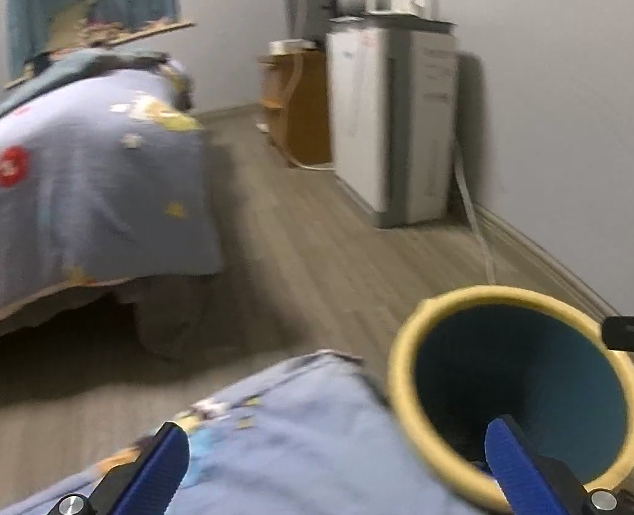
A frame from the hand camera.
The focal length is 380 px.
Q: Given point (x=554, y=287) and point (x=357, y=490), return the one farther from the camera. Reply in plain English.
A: For point (x=554, y=287) versus point (x=357, y=490), the deeper object is point (x=554, y=287).
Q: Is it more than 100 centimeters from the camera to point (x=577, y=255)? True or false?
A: false
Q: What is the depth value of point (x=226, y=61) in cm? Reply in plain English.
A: Looking through the camera, point (x=226, y=61) is about 273 centimeters away.
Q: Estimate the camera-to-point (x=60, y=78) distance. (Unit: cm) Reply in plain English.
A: Point (x=60, y=78) sits 60 centimeters from the camera.
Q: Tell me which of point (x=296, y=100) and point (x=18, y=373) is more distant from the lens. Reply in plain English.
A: Given point (x=296, y=100) and point (x=18, y=373), the farther one from the lens is point (x=296, y=100).
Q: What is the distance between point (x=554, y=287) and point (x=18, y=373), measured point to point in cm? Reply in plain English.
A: A straight line from point (x=554, y=287) to point (x=18, y=373) would be 131 centimeters long.
